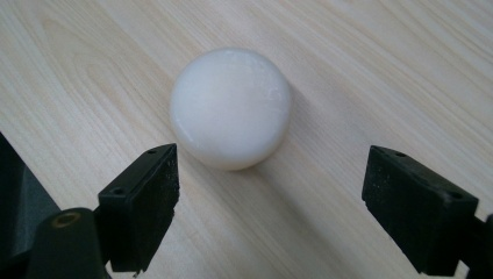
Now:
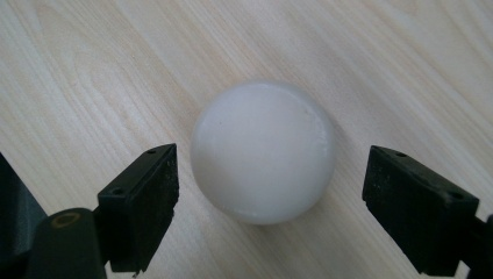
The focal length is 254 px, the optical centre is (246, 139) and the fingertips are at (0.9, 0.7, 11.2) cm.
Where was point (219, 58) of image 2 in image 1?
[194, 48]
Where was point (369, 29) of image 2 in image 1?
[316, 15]
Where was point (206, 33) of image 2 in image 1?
[183, 29]
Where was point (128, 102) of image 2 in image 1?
[120, 90]
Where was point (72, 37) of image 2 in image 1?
[72, 42]
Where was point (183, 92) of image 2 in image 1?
[165, 76]
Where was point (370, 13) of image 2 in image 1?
[315, 3]
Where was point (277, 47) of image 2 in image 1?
[242, 35]
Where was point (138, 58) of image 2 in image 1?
[127, 54]
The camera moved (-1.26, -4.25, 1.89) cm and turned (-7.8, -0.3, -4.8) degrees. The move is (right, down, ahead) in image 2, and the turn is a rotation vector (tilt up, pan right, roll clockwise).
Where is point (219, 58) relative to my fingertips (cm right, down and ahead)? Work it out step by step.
In image 1: (194, 48)
Lens distortion: small
With the camera's turn undone = (194, 48) rotated by (7.8, 0.3, 4.8) degrees = (202, 3)
Parallax in y = 3 − 58 = -55 px
Pixels from centre = 3 − 139 = -136 px
Depth = (focal length × move down − pixels from centre × move ahead) ÷ parallax = (254 × (-4.25) − (-136) × 1.89) ÷ (-55) = (-1079.5 − (-257.04)) ÷ (-55) = -822.46 ÷ (-55) = 15.0 cm
Right of the camera = (x − centre x) × depth ÷ focal length = (219 − 246) × 15.0 ÷ 254 = -1.6 cm
Down from the camera = (y − centre y) × depth ÷ focal length = (58 − 139) × 15.0 ÷ 254 = -4.8 cm
From the fingertips = (right, down, depth) − fingertips = (-1.6, -4.8, 15.0) − (0.9, 0.7, 11.2) = (-2.5, -5.5, 3.8) cm
Is that point where the fingertips would close? no
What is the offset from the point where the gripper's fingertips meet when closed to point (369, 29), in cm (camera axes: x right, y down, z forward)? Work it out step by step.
In image 1: (316, 15)
Lens distortion: small
With the camera's turn undone = (316, 15) rotated by (7.8, 0.3, 4.8) degrees = (336, -24)
Parallax in y = -24 − 29 = -53 px
Pixels from centre = -24 − 139 = -163 px
Depth = (focal length × move down − pixels from centre × move ahead) ÷ parallax = (254 × (-4.25) − (-163) × 1.89) ÷ (-53) = (-1079.5 − (-308.07)) ÷ (-53) = -771.43 ÷ (-53) = 14.6 cm
Right of the camera ≈ 7.2 cm
Down from the camera ≈ -6.4 cm
From the fingertips = (right, down, depth) − fingertips = (7.2, -6.4, 14.6) − (0.9, 0.7, 11.2) = (6.3, -7.1, 3.4) cm
Is that point where the fingertips would close? no
